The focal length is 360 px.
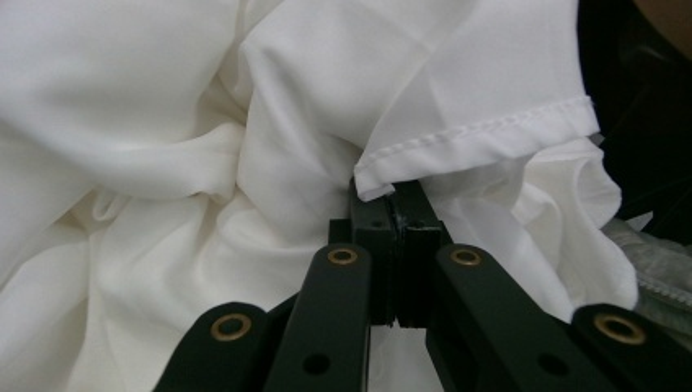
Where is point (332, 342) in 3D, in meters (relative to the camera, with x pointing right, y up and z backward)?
(-0.002, -0.022, -0.054)

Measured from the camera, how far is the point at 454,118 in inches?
3.74

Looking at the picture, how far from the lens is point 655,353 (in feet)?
0.172

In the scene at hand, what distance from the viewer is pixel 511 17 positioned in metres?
0.087

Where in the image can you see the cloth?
(147, 123)

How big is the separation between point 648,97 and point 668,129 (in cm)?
3.6

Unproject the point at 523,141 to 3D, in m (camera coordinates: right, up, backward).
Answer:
(0.048, 0.015, -0.095)

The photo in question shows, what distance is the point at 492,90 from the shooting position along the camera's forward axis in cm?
9.5

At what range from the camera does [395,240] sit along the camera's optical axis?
85 mm

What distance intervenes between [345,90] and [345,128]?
1.1 centimetres

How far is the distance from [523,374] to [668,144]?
0.380 meters

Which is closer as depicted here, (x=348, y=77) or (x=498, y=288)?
(x=498, y=288)

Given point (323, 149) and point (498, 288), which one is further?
point (323, 149)

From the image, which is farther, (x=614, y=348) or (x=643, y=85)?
(x=643, y=85)

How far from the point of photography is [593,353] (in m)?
0.054

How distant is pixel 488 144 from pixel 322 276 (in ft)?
0.186

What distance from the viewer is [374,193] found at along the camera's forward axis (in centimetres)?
10.0

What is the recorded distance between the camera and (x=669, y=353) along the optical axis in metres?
0.052
